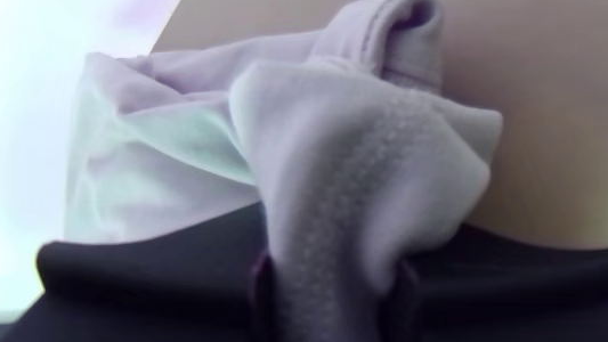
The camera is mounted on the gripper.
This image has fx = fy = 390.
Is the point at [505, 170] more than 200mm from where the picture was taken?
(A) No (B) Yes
(A) No
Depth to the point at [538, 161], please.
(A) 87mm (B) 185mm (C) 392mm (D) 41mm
(A) 87mm
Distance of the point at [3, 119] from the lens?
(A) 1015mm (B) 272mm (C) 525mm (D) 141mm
(B) 272mm
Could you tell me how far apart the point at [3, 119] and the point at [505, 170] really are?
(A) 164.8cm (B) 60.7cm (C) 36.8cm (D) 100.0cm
(C) 36.8cm
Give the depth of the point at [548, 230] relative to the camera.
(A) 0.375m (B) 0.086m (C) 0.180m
(B) 0.086m
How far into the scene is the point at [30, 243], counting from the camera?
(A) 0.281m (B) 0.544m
(B) 0.544m
